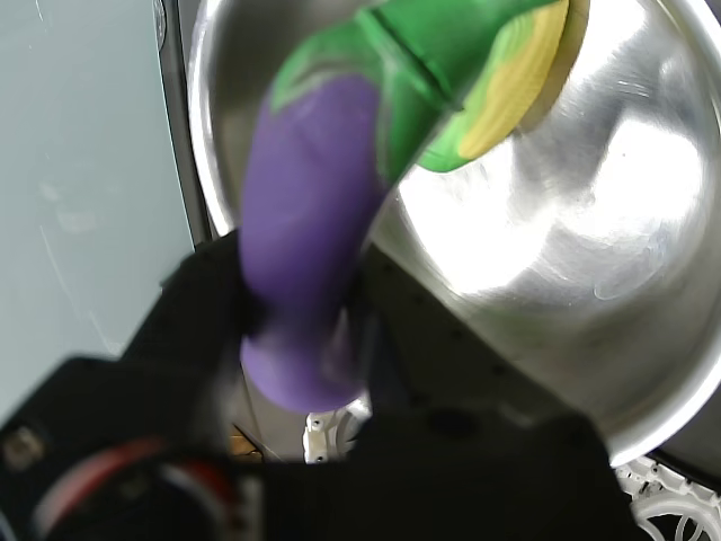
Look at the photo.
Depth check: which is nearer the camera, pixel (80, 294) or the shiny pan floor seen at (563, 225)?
The shiny pan floor seen at (563, 225)
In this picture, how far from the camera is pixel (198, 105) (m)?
0.187 m
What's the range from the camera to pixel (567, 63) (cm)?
16.7 cm
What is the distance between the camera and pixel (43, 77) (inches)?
11.7 in
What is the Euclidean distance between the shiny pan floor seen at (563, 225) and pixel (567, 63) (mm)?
74 mm
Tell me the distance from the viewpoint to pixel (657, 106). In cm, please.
14.7 cm
